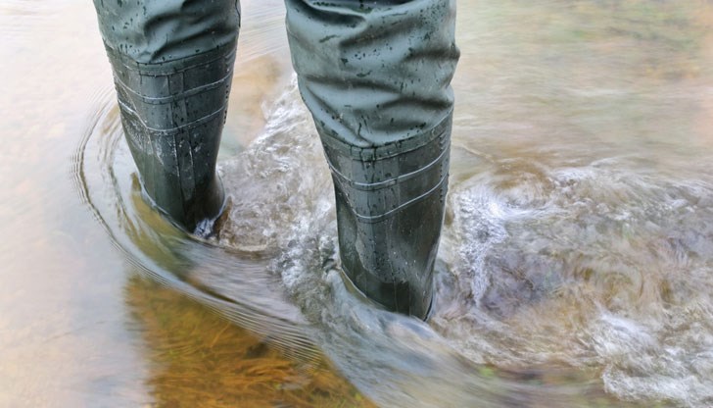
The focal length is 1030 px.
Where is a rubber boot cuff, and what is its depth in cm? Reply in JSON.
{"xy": [392, 216], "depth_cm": 146.6}
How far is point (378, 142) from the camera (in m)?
1.380
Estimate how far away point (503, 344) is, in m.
1.606
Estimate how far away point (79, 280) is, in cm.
169.5
